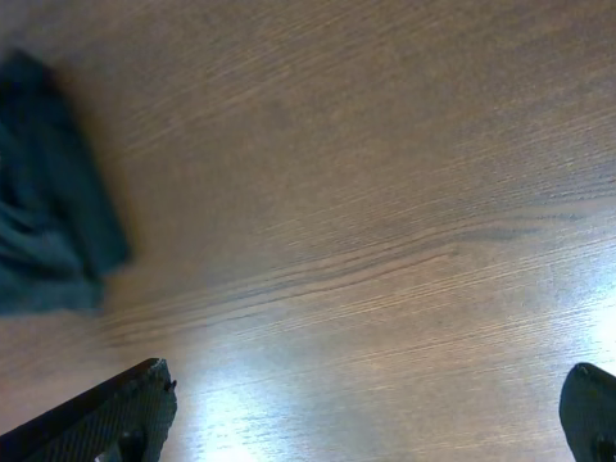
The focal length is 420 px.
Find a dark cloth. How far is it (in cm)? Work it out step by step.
Position in the image: (44, 244)
Endpoints: (44, 67), (44, 309)
Size in the image = 309 - 67 = 242 px
Actual size ≈ 24.4 cm
Distance = focal length * actual size / size in the image = 420 * 24.4 / 242 = 42.3 cm
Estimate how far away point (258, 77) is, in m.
0.336
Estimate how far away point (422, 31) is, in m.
0.304
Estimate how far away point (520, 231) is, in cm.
32.5
